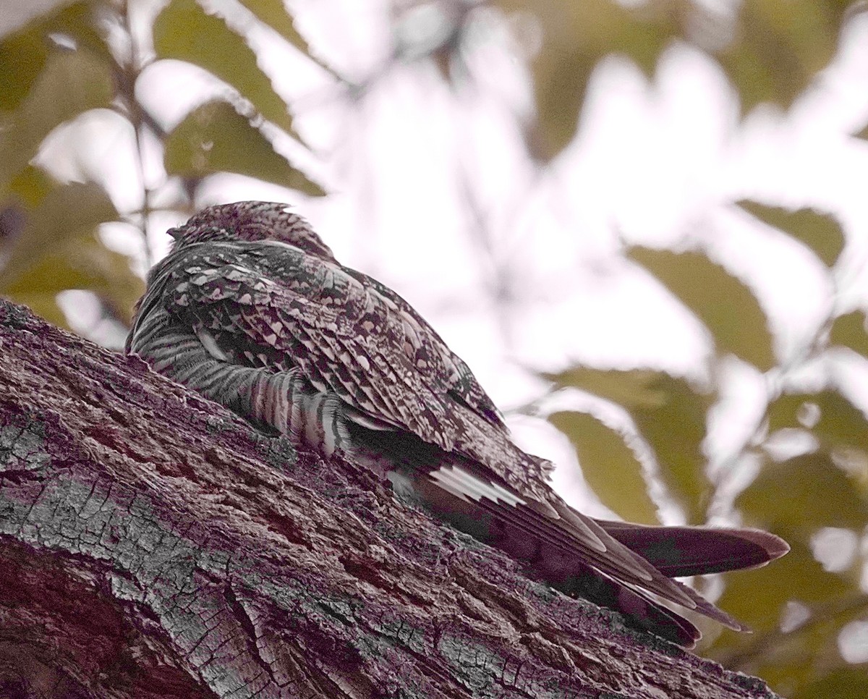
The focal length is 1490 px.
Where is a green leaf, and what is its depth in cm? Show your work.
Location: (660, 424)
Opposite edges: (585, 366), (710, 491)
Span in pixels = √((710 − 585)² + (491 − 366)²) = 177 px
True span ≈ 6.0 cm
Depth = focal length × true span / span in pixels = 1490 × 6.0 / 177 = 50.5 cm
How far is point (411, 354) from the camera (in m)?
0.486
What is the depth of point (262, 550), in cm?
36.5
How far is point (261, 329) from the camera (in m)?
0.453
